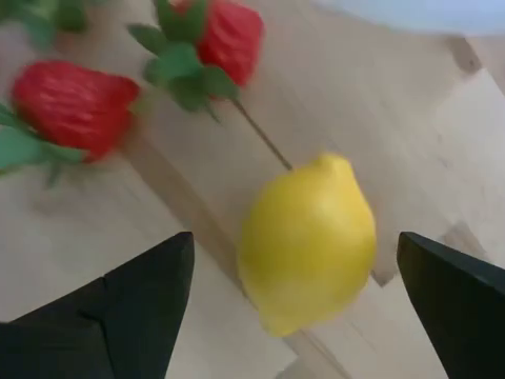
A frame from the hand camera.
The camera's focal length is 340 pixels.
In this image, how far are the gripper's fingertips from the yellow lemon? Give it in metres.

0.002 meters

